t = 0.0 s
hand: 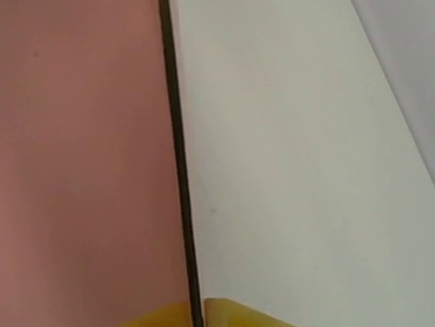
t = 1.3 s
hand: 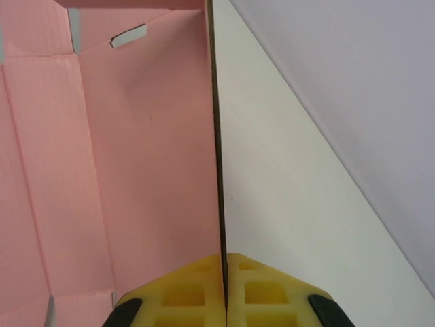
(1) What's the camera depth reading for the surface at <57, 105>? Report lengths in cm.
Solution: around 13.3 centimeters
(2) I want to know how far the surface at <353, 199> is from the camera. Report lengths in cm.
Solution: around 46.0 centimeters
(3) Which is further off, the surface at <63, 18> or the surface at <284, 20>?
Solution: the surface at <284, 20>
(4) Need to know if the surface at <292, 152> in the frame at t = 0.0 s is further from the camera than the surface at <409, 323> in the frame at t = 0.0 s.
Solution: no
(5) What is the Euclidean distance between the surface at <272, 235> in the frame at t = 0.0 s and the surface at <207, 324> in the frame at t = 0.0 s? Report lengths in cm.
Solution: around 23.1 centimeters
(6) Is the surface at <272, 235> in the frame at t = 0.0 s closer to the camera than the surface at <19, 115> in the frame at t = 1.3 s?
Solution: no
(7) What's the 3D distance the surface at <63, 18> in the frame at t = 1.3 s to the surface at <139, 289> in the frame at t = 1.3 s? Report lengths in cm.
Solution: around 13.1 centimeters
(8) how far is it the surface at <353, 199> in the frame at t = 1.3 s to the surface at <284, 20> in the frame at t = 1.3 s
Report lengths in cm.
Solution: around 33.4 centimeters
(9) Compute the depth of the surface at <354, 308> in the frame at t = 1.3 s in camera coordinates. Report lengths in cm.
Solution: around 35.4 centimeters
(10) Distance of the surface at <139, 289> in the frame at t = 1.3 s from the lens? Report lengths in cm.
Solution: around 6.8 centimeters
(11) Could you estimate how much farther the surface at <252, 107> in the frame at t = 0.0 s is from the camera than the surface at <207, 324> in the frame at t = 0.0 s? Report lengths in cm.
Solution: around 23.8 centimeters
